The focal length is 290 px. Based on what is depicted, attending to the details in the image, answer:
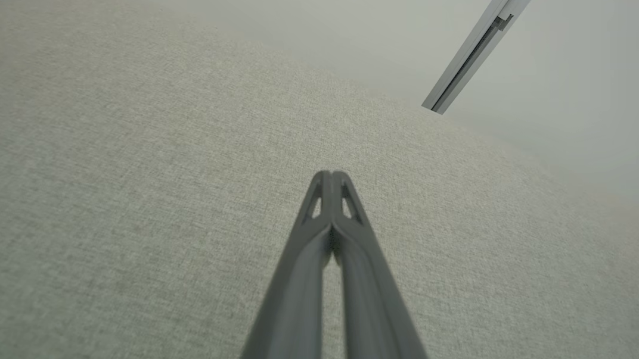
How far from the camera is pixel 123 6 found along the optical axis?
0.339 metres

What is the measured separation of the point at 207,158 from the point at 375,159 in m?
0.141

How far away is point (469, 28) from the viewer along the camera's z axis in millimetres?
584

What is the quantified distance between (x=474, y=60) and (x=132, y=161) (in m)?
0.700

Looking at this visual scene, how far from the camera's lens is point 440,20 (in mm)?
584

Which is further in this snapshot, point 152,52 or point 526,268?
point 152,52

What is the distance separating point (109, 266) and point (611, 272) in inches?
16.10

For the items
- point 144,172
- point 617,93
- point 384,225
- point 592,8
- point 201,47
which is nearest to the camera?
point 144,172

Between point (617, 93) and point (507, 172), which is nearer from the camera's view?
point (507, 172)

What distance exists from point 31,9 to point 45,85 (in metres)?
0.154

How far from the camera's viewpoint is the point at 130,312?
0.138m

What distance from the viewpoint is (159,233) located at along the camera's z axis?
0.538 ft

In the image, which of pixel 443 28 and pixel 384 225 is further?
pixel 443 28

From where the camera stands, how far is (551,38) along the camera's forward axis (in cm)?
56.5

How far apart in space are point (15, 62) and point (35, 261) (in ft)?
0.582

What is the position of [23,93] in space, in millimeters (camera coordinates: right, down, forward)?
(-201, -58, 199)

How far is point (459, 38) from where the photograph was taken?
0.600 m

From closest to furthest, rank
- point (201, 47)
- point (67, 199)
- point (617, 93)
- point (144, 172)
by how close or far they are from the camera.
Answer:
point (67, 199) → point (144, 172) → point (201, 47) → point (617, 93)

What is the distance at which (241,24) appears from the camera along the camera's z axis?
663 mm

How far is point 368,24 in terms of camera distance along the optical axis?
0.615 meters

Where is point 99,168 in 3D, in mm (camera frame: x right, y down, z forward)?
(-129, -7, 178)

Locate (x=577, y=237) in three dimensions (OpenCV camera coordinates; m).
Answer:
(0.269, 0.062, 0.286)

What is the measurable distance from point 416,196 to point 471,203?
2.44 inches
